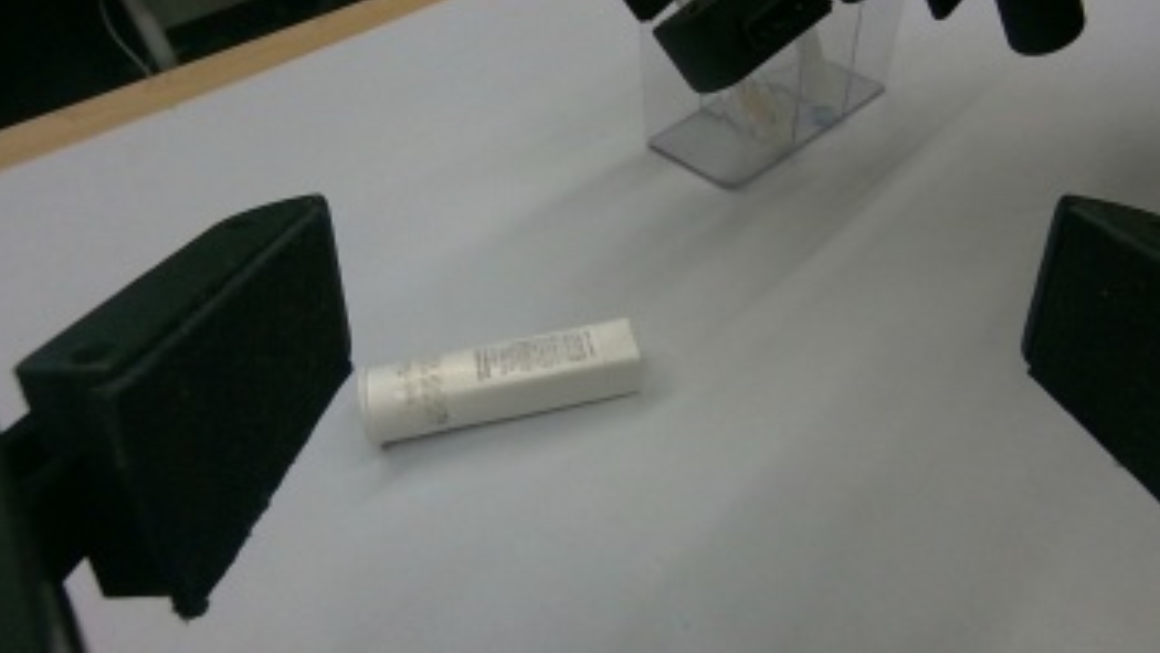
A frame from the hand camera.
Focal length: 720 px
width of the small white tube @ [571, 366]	2.2 cm
